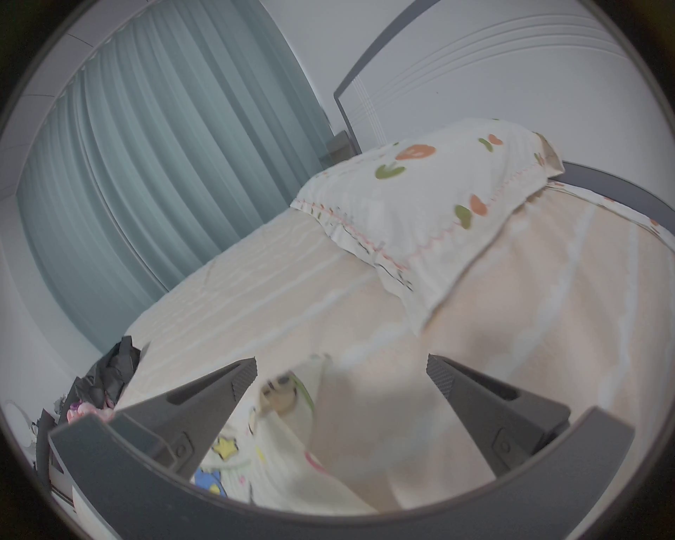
Input: The surface at (338,421) — depth?
Output: Approximately 9.7 centimetres.
Input: What's the depth to the surface at (313,434)?
Output: Approximately 9.4 centimetres.
Input: Please determine how far apart the surface at (471,188) and the surface at (313,434) are.
Output: My estimate is 24.2 centimetres.
Input: Which has the larger distance to the camera, the surface at (471,188) or the surface at (211,302)?
Output: The surface at (211,302) is the more distant one.
Input: Nearer to camera: the surface at (344,287), or the surface at (442,203)?
Output: Pretty sure it's the surface at (442,203).
Input: How far away does the surface at (481,252) sit from the point where this was shot?
Output: Estimated at 15.1 centimetres.
